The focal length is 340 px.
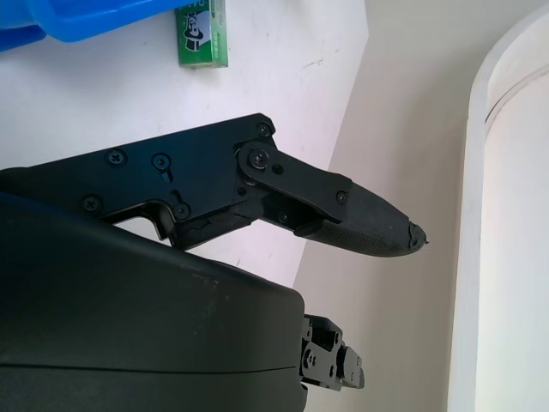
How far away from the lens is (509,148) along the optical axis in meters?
0.555

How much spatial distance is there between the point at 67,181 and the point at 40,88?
15.7 centimetres

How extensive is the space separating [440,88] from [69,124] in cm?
55.1

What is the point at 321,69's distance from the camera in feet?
1.564

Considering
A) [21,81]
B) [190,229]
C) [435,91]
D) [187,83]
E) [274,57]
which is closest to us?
[190,229]

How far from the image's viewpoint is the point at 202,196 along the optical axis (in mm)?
78

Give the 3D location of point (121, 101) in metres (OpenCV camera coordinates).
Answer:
(-0.106, -0.070, 0.222)

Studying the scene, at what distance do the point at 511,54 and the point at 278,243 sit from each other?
49.5 cm

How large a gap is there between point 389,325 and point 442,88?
39.2 cm

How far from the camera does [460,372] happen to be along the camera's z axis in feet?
1.119

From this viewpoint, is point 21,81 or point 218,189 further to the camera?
point 21,81

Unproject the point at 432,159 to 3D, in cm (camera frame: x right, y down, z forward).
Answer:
(22.7, -7.2, 50.5)

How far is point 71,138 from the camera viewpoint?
198 mm

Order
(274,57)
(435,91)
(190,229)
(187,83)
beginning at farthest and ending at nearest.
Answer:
(435,91) → (274,57) → (187,83) → (190,229)

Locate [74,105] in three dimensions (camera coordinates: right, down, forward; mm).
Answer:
(-122, -60, 197)

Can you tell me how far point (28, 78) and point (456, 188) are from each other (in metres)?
0.488

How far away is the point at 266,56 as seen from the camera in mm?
356

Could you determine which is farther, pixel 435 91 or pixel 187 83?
pixel 435 91

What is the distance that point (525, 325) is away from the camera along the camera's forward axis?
1.510ft

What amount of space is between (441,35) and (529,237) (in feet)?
1.262

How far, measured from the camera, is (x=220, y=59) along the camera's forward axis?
0.259 m

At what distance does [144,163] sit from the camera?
0.073 m

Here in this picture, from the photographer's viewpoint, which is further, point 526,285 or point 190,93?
point 526,285
